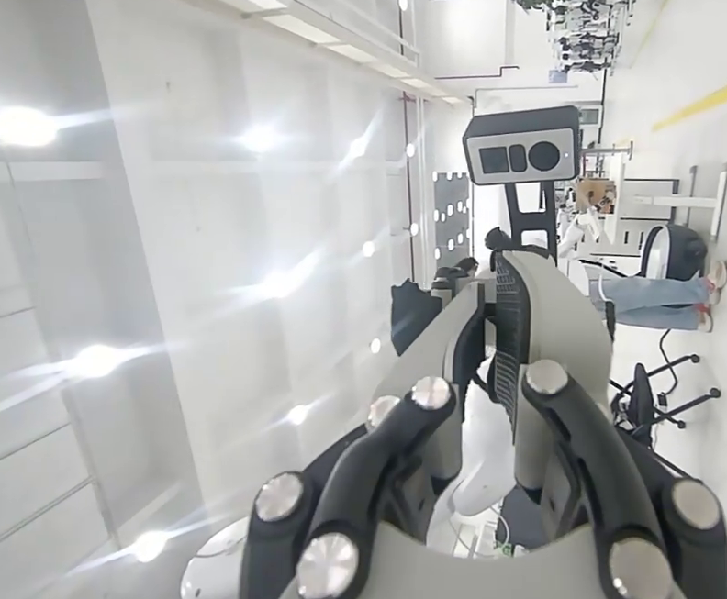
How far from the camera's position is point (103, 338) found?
4576 mm

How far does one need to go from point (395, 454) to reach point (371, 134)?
7.27 m

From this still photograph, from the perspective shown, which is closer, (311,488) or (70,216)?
(311,488)

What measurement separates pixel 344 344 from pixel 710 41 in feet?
18.36

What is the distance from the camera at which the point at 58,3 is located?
13.862 feet

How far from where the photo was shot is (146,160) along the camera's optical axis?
4611 millimetres

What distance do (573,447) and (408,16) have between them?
8.28m

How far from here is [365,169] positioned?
6.74 metres

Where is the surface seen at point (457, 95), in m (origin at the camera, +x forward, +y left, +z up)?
(7.299, -1.759, 3.832)

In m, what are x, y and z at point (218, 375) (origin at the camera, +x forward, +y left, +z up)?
(5.166, 1.443, -0.806)

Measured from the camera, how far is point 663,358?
9.154ft

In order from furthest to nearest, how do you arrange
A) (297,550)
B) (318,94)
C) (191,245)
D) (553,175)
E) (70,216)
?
(318,94), (191,245), (70,216), (553,175), (297,550)

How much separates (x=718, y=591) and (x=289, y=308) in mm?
5809

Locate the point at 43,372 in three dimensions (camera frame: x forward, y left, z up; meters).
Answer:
(4.300, 2.424, -0.568)

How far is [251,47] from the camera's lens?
5.35 m

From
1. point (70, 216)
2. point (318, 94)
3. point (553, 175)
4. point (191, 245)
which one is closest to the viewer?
point (553, 175)

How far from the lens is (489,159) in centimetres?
22.1

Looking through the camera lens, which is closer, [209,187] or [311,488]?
[311,488]

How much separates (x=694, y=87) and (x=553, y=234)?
12.308 ft

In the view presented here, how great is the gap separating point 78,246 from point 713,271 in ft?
16.58

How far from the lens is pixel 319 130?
238.50 inches

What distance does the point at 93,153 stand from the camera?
4.49 m

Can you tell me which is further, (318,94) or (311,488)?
(318,94)
